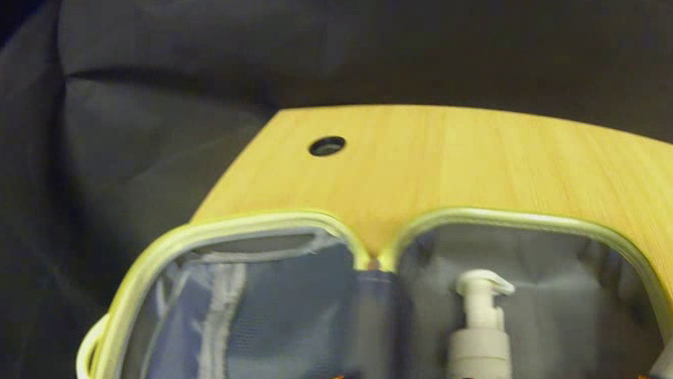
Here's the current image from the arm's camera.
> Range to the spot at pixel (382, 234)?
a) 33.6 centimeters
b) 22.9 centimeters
a) 33.6 centimeters
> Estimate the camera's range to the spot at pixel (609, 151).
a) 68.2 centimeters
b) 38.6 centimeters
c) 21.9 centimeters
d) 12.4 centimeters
b) 38.6 centimeters
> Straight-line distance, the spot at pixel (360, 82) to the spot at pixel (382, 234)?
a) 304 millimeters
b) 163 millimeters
a) 304 millimeters
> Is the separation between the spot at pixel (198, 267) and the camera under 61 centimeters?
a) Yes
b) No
a) Yes
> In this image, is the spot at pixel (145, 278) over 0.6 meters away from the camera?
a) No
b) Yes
a) No
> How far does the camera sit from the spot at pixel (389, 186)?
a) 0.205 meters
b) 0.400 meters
b) 0.400 meters
